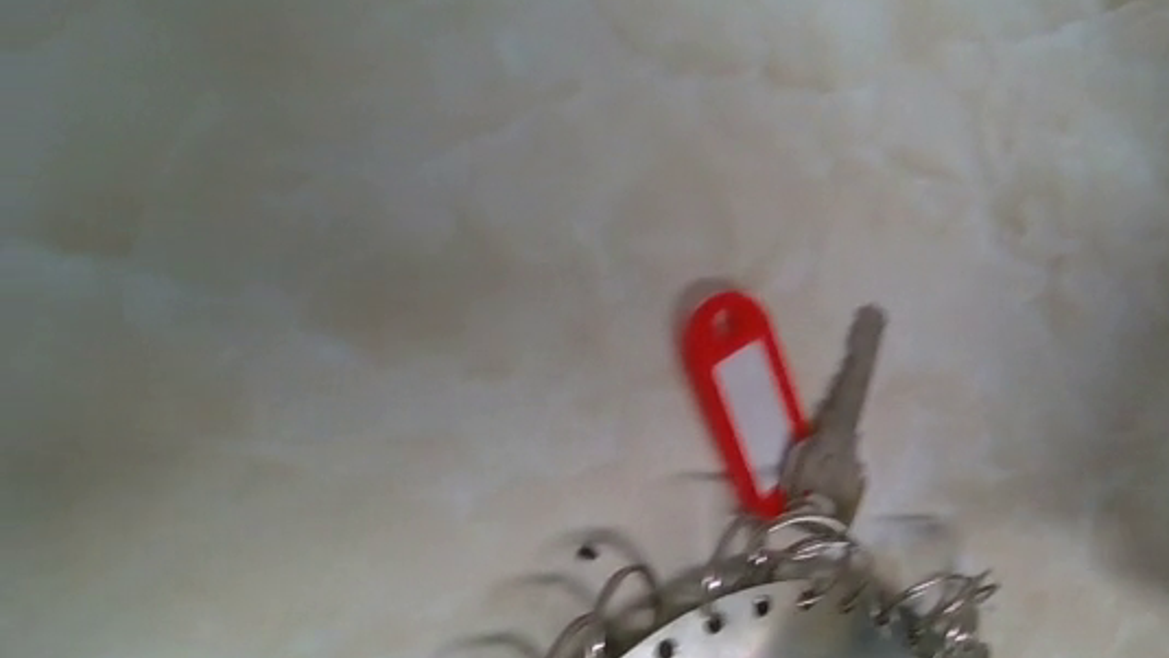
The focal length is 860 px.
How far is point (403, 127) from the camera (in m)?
0.140
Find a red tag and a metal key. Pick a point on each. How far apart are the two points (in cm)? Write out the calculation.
Red tag: at (739, 398), depth ~ 17.5 cm
Metal key: at (840, 425), depth ~ 19.0 cm
Difference across the image ~ 2.4 cm
Depth difference = 19.0 - 17.5 = 1.5 cm
Distance = sqrt(difference across the image**2 + depth difference**2) = sqrt(2.4**2 + 1.5**2) = 2.8 cm
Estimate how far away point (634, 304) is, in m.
0.162
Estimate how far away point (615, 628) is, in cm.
16.2
